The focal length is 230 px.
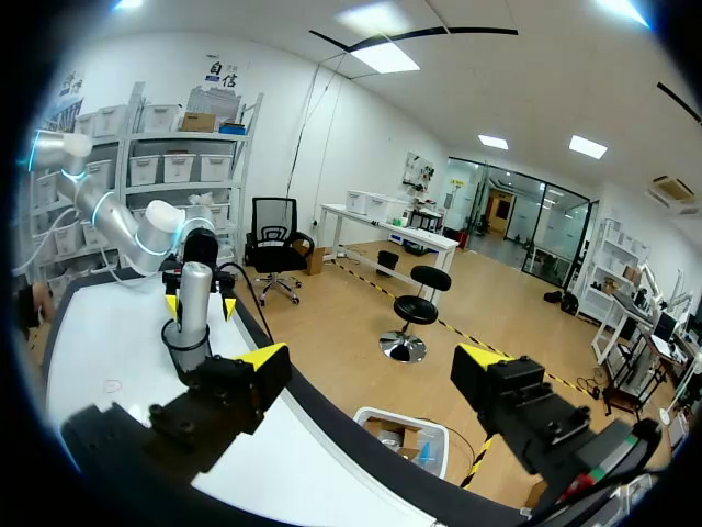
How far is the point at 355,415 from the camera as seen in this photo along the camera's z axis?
0.803 m

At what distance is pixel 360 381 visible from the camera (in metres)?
1.296

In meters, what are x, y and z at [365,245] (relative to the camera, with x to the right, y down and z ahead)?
(-0.013, -0.314, 3.965)

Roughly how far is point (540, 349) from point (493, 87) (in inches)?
122.53

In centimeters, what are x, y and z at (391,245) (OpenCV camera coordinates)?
(45.2, -33.8, 425.5)

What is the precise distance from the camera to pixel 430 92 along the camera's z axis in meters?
2.651

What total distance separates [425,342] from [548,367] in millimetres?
1325

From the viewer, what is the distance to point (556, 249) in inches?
164.96

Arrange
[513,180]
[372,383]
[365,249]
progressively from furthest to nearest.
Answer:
[513,180]
[365,249]
[372,383]

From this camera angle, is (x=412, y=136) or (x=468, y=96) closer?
(x=468, y=96)

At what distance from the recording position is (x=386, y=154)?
3.660m

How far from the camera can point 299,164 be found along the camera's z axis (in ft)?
8.431

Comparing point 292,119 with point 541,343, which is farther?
point 292,119

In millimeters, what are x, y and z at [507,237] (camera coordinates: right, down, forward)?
(3516, -648, 4990)

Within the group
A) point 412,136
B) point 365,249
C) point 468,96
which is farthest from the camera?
point 412,136

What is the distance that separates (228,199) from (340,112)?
1.890 meters

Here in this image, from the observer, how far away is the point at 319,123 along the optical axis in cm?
253.3

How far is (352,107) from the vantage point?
2.775 metres

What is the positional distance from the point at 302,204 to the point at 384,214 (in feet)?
3.933

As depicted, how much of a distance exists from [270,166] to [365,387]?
2378 millimetres

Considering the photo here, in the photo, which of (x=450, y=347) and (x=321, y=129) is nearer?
(x=450, y=347)

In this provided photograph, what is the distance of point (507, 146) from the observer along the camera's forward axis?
3757 millimetres

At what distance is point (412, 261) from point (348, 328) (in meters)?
2.110
